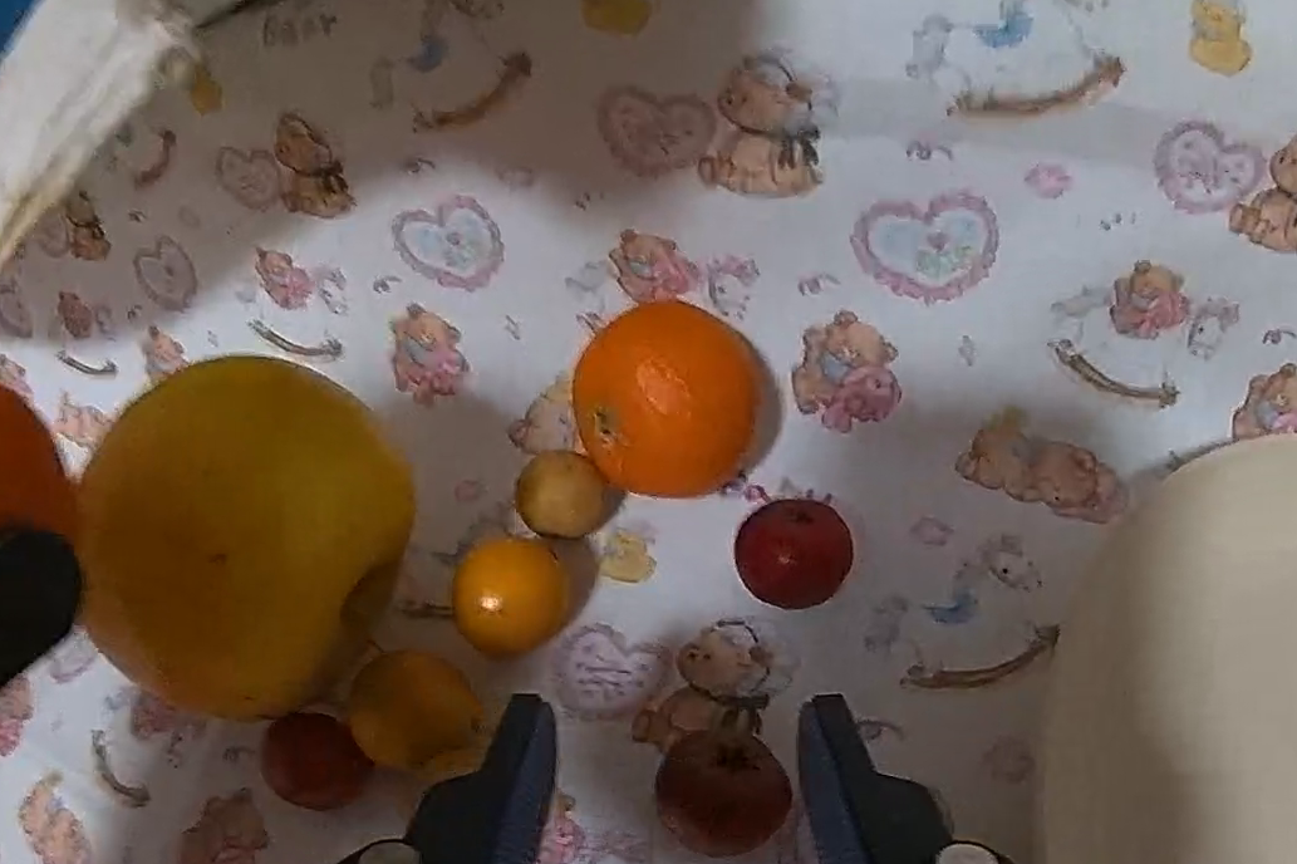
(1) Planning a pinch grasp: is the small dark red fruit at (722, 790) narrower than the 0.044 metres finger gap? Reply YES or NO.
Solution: YES
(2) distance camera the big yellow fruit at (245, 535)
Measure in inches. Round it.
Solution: approximately 5 inches
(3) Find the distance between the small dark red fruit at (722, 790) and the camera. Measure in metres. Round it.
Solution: approximately 0.14 metres
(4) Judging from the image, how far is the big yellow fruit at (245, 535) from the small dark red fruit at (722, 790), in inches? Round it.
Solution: approximately 4 inches
